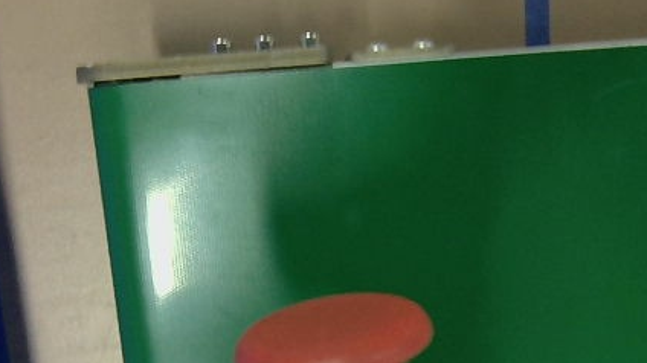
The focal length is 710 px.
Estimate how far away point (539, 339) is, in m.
0.238
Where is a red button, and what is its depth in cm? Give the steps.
Pixel: (336, 339)
Edge pixels: (237, 354), (432, 328)
Size in pixels = sqrt((432 - 237)**2 + (354 - 328)**2) = 197 px
Real size ~ 4.4 cm
Distance = focal length * real size / size in pixels = 710 * 4.4 / 197 = 15.9 cm
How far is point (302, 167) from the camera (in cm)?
22.7
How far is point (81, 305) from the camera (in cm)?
30.6
